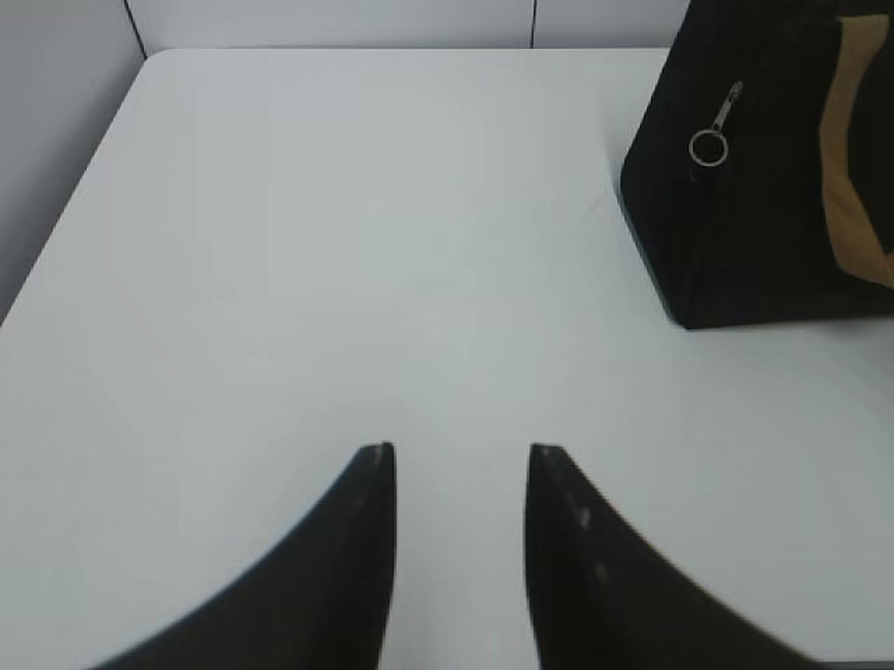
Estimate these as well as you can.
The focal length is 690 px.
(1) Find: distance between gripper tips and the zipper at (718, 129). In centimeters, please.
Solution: 33 cm
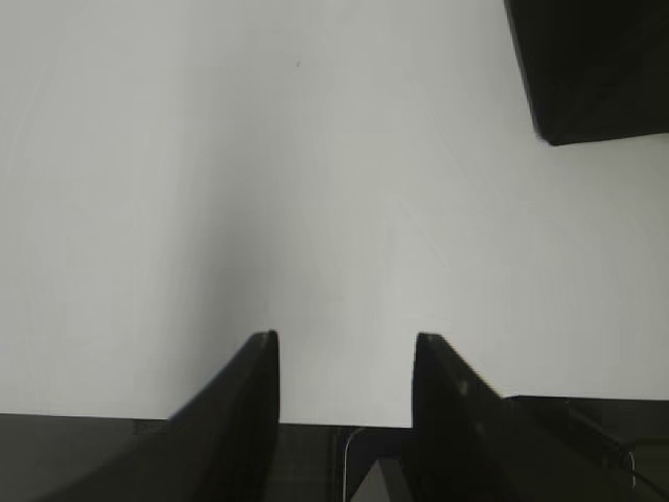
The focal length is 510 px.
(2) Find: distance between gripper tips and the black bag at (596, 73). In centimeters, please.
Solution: 29 cm
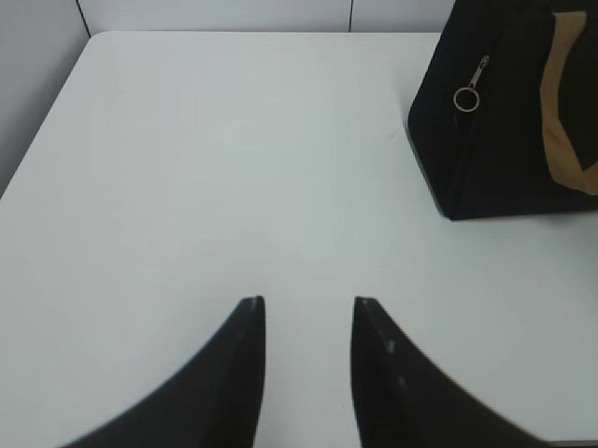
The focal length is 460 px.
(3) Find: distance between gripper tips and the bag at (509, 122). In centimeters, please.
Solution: 32 cm
